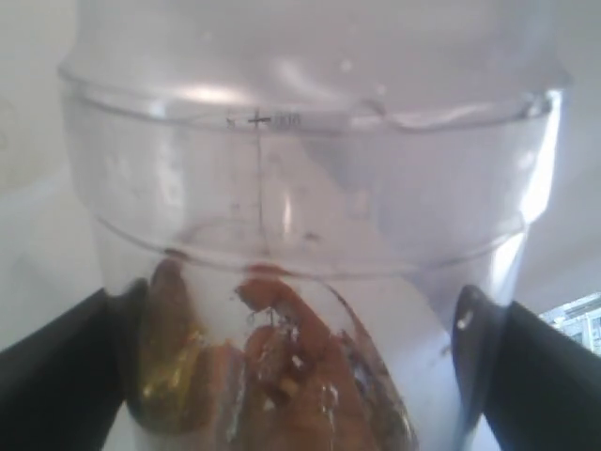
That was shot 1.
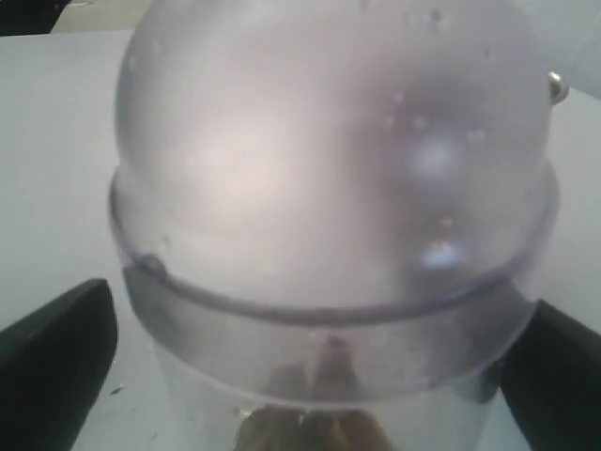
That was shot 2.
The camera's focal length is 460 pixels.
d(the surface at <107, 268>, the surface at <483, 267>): 24.6 cm
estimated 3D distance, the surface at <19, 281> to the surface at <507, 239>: 32.6 cm
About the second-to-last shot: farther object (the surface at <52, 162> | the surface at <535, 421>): the surface at <52, 162>
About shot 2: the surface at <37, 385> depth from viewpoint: 8.8 cm
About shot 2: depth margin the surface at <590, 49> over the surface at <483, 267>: 29.6 cm
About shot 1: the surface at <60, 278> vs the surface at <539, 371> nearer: the surface at <539, 371>
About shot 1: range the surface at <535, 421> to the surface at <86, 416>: 8.4 cm
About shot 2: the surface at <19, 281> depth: 28.9 cm
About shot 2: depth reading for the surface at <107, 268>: 30.0 cm
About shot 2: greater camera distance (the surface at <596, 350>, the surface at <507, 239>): the surface at <507, 239>
